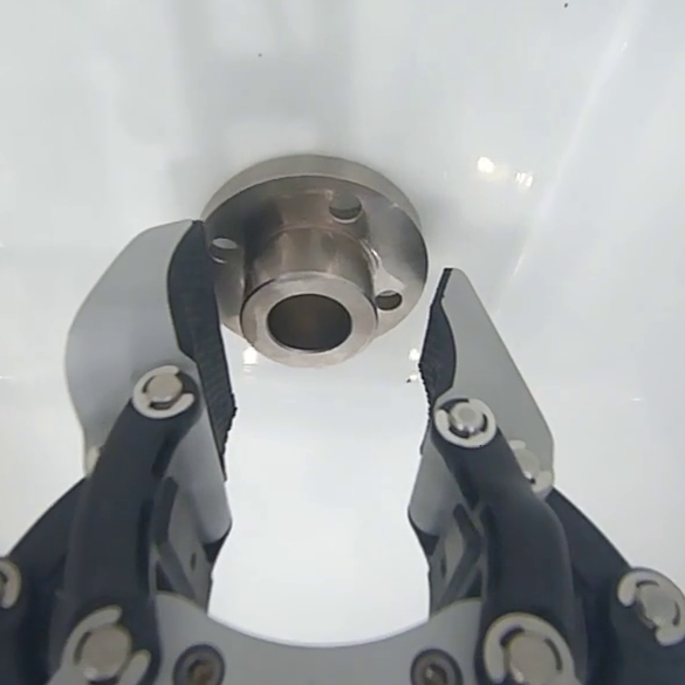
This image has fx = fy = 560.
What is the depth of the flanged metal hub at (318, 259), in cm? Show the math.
Actual size: about 4.8 cm
Edges: (297, 155), (339, 362)
Size in the image = sqrt((339 - 297)^2 + (362 - 155)^2) = 211 px
Depth = focal length * actual size / size in the image = 560 * 4.8 / 211 = 12.7 cm
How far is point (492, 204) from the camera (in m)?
0.131
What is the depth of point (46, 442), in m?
0.187
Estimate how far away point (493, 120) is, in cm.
11.6
